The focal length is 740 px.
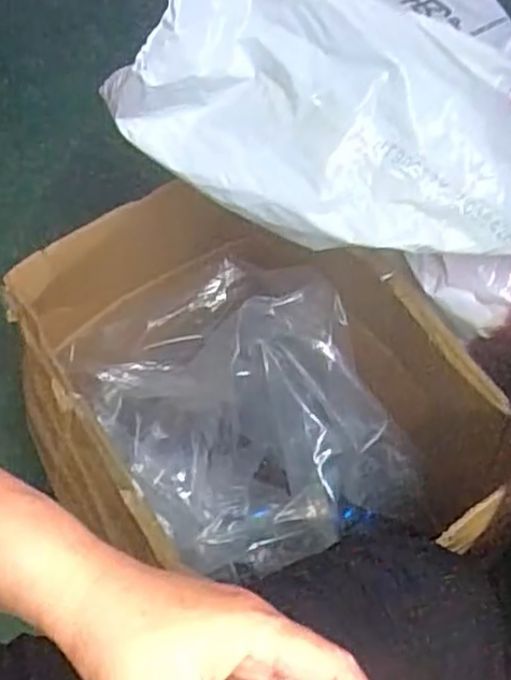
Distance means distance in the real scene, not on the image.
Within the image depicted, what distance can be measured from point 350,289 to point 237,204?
341 mm

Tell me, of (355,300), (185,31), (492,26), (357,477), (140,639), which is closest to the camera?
(140,639)

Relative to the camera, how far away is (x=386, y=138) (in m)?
0.676

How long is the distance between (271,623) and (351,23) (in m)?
0.544

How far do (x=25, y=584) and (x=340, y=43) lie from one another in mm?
547

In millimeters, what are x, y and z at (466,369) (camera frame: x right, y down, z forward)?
(217, 30, 766)

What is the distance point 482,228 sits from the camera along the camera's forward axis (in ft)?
2.276

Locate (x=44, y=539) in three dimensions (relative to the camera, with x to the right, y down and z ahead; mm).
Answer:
(-93, 88, 325)

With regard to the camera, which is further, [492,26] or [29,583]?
[492,26]

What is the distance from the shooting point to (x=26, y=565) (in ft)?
1.044

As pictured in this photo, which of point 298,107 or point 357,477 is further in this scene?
point 357,477

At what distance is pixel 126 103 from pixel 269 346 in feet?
1.066

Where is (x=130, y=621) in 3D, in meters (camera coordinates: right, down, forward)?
(-0.052, 0.116, 0.307)

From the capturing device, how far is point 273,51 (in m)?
0.691

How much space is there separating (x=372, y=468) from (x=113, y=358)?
13.63 inches

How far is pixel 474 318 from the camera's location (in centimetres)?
81.4

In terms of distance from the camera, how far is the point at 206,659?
0.304 metres

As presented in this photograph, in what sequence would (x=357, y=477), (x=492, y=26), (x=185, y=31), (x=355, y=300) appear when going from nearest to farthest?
(x=185, y=31) → (x=492, y=26) → (x=357, y=477) → (x=355, y=300)

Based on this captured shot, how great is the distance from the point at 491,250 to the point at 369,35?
22.9cm

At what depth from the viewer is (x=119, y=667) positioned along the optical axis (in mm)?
301

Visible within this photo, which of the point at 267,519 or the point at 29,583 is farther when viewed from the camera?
the point at 267,519

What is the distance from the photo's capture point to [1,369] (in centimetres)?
134.3

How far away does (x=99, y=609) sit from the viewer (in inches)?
12.19
